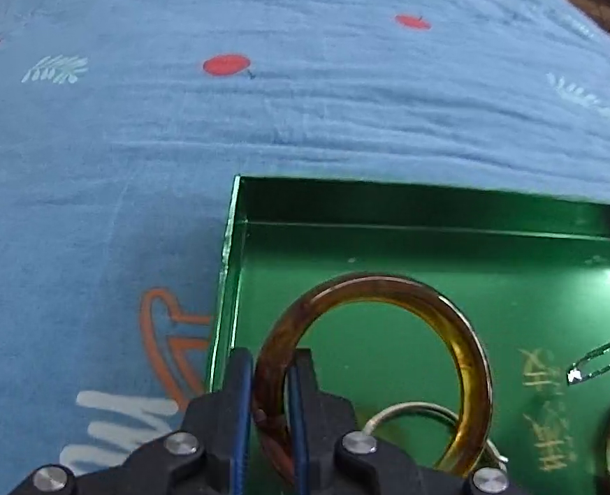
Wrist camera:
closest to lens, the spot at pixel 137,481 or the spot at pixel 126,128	spot at pixel 137,481
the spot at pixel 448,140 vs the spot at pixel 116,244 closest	spot at pixel 116,244
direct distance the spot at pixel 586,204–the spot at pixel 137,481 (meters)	0.263
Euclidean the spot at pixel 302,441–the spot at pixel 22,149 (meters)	0.310
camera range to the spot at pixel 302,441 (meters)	0.082
